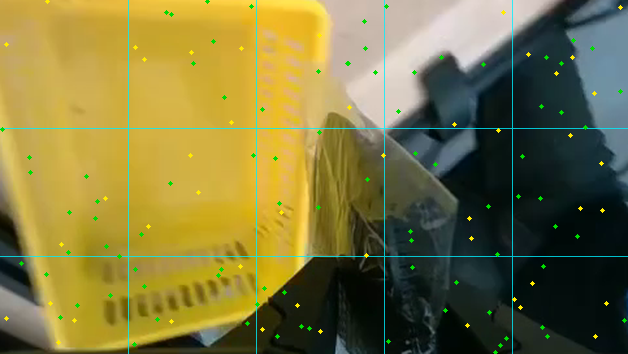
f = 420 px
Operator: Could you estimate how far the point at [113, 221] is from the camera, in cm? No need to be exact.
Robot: around 24 centimetres
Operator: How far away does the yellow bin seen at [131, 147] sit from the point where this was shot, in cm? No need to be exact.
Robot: around 22 centimetres
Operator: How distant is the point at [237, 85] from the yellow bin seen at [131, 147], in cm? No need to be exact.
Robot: around 6 centimetres
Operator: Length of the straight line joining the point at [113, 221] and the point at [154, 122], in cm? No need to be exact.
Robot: around 6 centimetres
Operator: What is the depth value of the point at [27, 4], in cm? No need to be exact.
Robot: around 14 centimetres
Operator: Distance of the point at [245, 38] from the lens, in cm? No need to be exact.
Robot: around 22 centimetres
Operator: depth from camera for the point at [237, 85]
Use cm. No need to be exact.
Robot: around 23 centimetres
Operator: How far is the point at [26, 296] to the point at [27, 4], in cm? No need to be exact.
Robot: around 16 centimetres
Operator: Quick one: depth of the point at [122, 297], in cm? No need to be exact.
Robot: around 24 centimetres
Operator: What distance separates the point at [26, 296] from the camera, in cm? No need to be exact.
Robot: around 23 centimetres
